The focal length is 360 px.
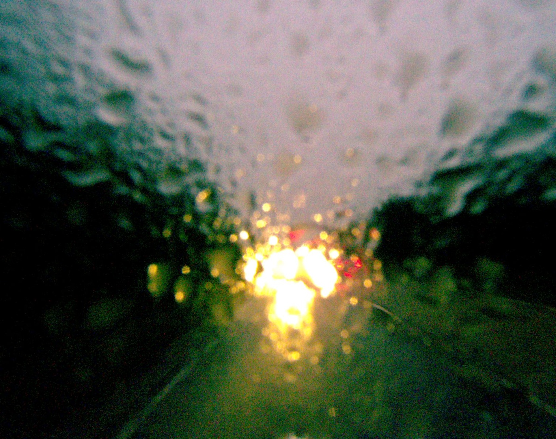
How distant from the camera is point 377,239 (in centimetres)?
4643

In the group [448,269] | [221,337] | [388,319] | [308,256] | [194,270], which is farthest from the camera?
[308,256]

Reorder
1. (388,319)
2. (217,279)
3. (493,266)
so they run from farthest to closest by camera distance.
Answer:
(217,279)
(493,266)
(388,319)

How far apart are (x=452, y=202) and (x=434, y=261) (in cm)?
583

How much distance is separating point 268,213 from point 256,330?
523 cm

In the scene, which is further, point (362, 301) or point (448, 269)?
point (448, 269)

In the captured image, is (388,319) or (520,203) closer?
(388,319)

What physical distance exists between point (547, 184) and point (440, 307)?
45.5 feet

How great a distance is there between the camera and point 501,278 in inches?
678

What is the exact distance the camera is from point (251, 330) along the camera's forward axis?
8.08 m

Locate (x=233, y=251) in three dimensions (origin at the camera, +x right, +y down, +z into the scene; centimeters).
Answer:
(-540, 397, 4362)

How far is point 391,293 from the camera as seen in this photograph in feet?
45.0

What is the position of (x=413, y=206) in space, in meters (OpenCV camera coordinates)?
(11.76, -1.09, 30.86)

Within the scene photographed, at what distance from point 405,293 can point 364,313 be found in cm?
482

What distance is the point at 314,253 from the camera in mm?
56472

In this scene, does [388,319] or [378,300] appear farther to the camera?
[378,300]

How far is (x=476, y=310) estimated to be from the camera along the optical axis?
30.1 ft

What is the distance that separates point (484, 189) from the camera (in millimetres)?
21688

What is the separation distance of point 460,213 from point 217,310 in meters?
19.5

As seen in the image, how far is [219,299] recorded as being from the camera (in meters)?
14.1

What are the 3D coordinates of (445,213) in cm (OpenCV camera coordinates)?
(1322, -47, 2791)

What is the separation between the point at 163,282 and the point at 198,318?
11383mm

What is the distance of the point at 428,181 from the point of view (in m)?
33.7
